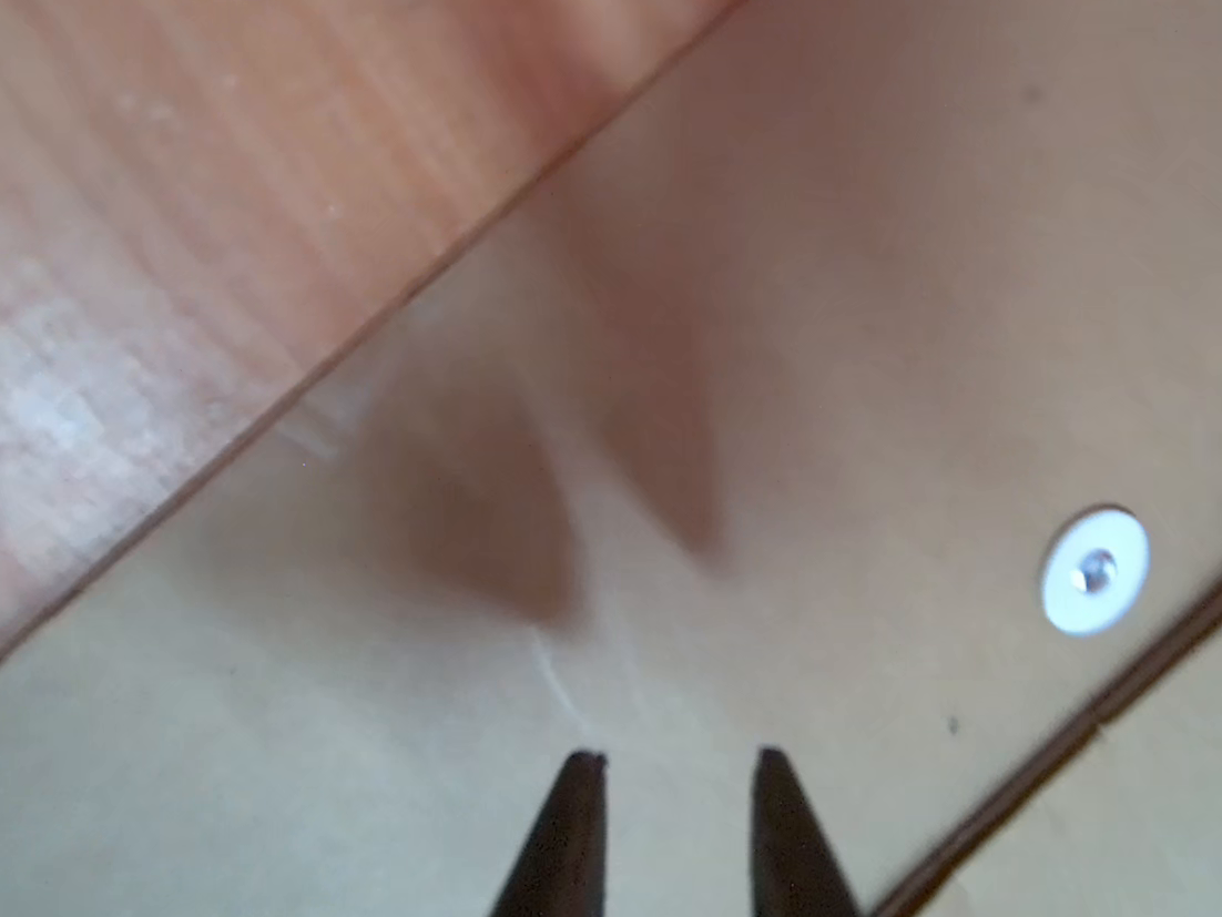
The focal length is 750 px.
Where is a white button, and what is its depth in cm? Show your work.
Pixel: (1096, 569)
Endpoints: (1059, 629), (1130, 515)
Apparent span = sqrt((1130 - 1059)**2 + (629 - 515)**2) = 134 px
Physical span ~ 2.4 cm
Distance = focal length * physical span / apparent span = 750 * 2.4 / 134 = 13.4 cm
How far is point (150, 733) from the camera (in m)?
0.096
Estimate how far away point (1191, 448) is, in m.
0.142
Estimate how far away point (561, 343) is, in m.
0.101
